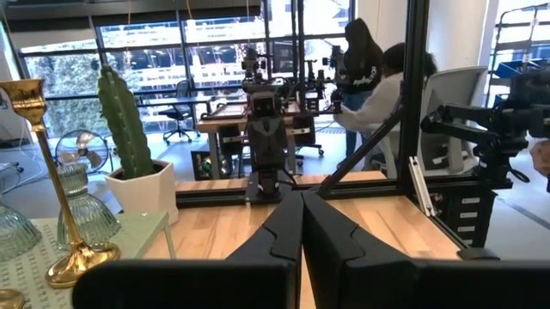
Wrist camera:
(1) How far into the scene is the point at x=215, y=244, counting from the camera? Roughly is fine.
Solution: about 2ft
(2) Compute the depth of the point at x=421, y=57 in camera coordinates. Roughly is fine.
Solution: about 2ft
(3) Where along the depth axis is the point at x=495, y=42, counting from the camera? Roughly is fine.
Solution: about 12ft
